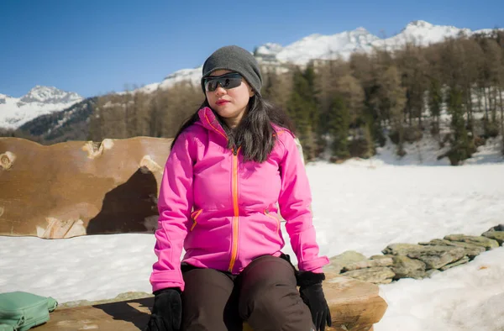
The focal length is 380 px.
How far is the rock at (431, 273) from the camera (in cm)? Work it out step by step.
Endpoints: (424, 277), (439, 268)
True size ≈ 17.7 cm
Size in pixels = sqrt((439 - 424)^2 + (277 - 268)^2) = 17 px
Depth = focal length * true size / size in pixels = 380 * 17.7 / 17 = 395.6 cm
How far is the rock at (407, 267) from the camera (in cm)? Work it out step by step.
Endpoints: (392, 267), (425, 267)
True size ≈ 33.6 cm
Size in pixels = 425 - 392 = 33 px
Depth = focal length * true size / size in pixels = 380 * 33.6 / 33 = 386.9 cm
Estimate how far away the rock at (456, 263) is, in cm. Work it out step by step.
Endpoints: (441, 271), (469, 258)
True size ≈ 31.6 cm
Size in pixels = sqrt((469 - 441)^2 + (271 - 258)^2) = 31 px
Depth = focal length * true size / size in pixels = 380 * 31.6 / 31 = 387.4 cm
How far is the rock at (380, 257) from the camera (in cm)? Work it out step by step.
Endpoints: (369, 257), (391, 256)
True size ≈ 24.6 cm
Size in pixels = sqrt((391 - 369)^2 + (257 - 256)^2) = 22 px
Depth = focal length * true size / size in pixels = 380 * 24.6 / 22 = 424.9 cm
